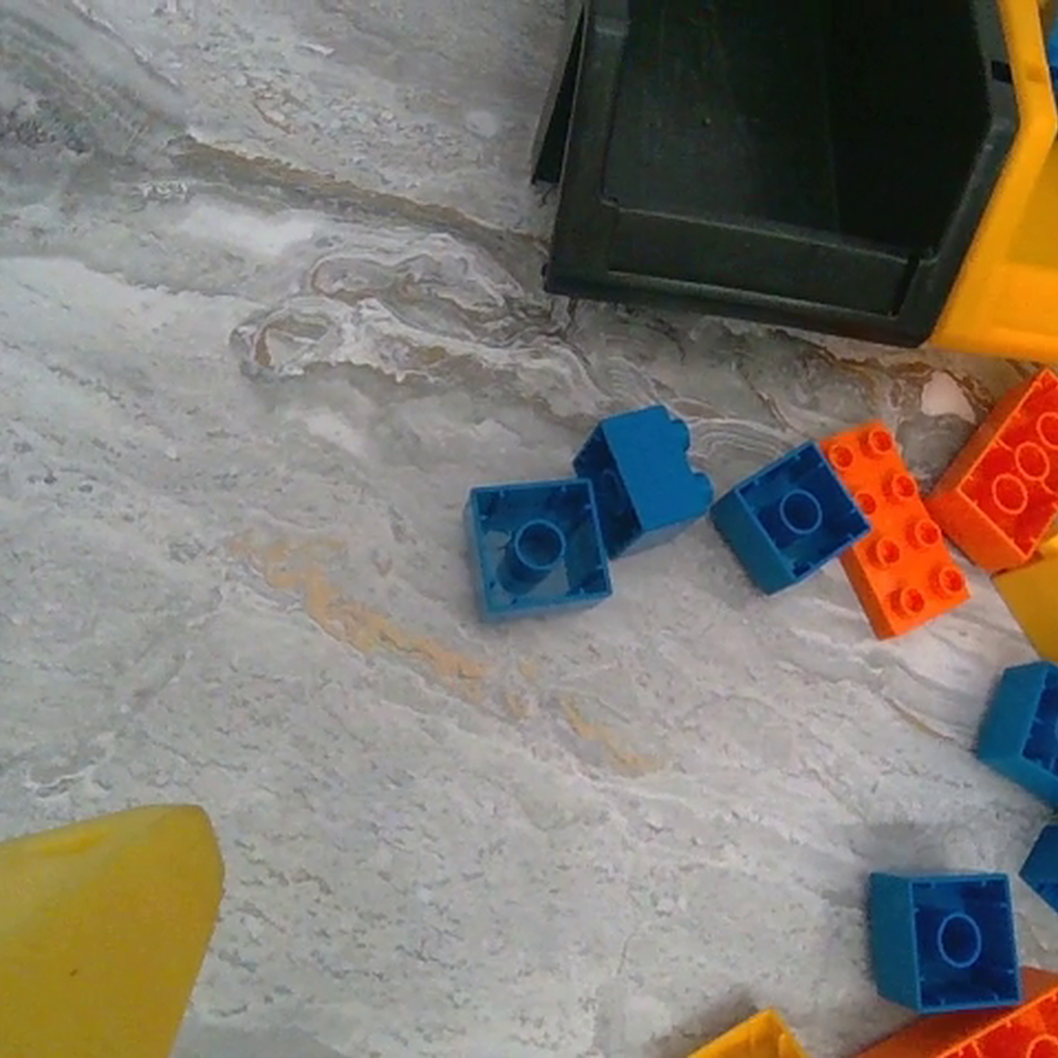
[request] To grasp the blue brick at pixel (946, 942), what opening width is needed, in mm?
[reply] 38
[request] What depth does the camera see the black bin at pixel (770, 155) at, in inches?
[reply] 11.9
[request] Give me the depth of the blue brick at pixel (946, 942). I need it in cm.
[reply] 22.9
